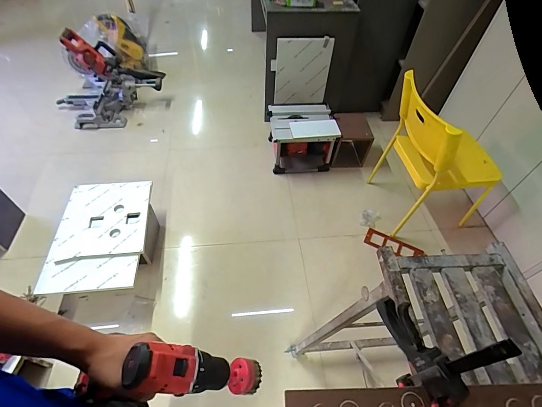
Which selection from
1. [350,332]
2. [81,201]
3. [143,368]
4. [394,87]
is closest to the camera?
[143,368]

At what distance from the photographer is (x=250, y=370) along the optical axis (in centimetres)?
45.8

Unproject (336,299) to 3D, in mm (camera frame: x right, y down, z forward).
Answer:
(344, 503, 1602)

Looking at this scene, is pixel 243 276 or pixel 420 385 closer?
pixel 420 385

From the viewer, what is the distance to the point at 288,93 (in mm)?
2158

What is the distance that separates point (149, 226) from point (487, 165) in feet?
5.774

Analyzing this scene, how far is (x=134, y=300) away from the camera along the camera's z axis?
1460 millimetres

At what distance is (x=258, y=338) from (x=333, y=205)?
1.041 m

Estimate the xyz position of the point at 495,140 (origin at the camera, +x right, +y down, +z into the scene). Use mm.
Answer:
(1348, -380, 1826)

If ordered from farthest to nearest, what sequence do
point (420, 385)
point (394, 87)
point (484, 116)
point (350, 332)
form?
point (394, 87), point (484, 116), point (350, 332), point (420, 385)

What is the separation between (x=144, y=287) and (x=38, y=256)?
630 millimetres

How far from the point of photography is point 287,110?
2.002 meters

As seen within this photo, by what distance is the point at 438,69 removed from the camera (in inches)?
84.11

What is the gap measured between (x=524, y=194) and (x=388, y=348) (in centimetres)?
111.8

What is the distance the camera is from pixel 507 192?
1.733 metres

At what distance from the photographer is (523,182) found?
1611 millimetres

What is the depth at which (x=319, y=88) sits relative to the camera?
218.4cm

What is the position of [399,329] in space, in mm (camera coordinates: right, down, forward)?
(223, 218, 526)

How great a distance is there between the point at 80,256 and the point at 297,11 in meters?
1.732

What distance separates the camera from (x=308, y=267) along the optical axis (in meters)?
1.651

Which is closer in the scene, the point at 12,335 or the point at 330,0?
the point at 12,335

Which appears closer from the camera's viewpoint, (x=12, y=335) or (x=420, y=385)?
(x=12, y=335)

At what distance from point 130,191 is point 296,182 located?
41.71 inches
